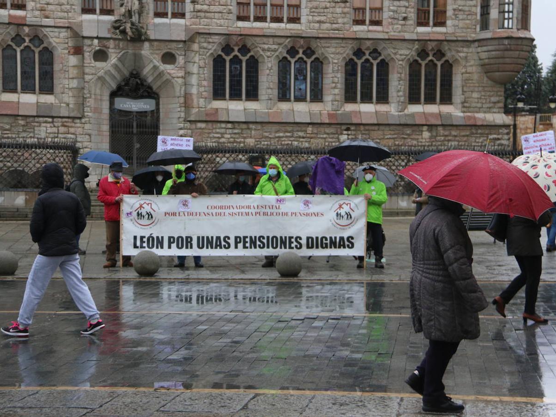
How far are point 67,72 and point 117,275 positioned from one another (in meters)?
17.3

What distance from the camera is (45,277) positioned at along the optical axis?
852cm

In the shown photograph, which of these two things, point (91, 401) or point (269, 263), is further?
point (269, 263)

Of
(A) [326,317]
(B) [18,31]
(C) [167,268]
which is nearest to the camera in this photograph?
(A) [326,317]

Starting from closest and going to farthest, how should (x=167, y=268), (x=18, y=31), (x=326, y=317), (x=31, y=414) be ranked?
(x=31, y=414)
(x=326, y=317)
(x=167, y=268)
(x=18, y=31)

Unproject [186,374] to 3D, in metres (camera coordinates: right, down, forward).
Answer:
(-0.78, 1.41, 6.72)

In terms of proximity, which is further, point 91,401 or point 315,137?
point 315,137

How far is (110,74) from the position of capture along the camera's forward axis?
29.0 m

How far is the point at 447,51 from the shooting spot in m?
30.7

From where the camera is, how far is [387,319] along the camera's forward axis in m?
9.21

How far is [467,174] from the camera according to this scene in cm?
536

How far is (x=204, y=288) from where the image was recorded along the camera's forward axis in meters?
12.0

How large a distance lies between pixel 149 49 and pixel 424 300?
25166 millimetres

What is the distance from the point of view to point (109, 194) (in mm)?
14462

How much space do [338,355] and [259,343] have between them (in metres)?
0.93

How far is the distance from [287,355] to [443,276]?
2396 millimetres

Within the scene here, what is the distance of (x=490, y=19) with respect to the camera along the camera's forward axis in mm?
30223

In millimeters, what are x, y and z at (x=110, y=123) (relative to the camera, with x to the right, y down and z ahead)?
(-6287, -3183, 29768)

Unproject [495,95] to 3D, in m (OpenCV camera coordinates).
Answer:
(8.54, -4.45, 30.96)

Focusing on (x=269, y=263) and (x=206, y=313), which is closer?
(x=206, y=313)

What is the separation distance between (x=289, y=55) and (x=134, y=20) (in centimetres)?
595

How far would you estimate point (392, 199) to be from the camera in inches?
1054

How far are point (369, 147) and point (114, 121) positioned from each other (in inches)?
677
